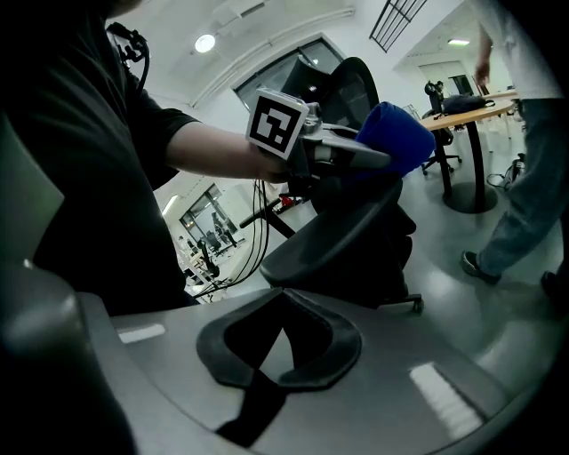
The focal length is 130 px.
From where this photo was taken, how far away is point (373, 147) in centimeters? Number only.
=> 15
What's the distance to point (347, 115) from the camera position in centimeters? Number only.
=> 314
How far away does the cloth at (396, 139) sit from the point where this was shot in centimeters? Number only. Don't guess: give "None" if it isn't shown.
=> 12
